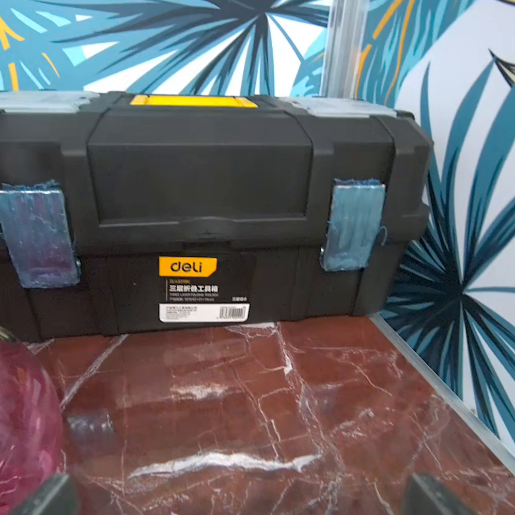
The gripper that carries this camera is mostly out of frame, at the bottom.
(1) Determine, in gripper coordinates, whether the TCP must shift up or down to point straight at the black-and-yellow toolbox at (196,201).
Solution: Move up.
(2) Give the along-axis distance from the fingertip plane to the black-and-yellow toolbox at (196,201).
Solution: About 8.4 in.
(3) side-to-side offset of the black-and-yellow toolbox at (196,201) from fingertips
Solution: 1.4 in left, roughly.
